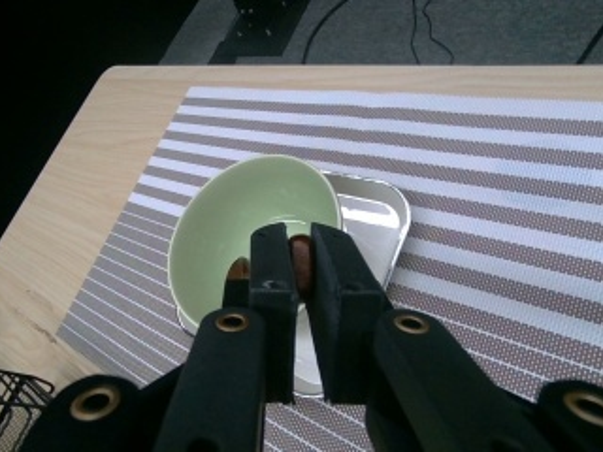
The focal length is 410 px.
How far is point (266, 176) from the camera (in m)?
0.280
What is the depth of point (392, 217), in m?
0.279
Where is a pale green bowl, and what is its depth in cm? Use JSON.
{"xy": [272, 189], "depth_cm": 28.7}
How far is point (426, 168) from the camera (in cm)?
28.3
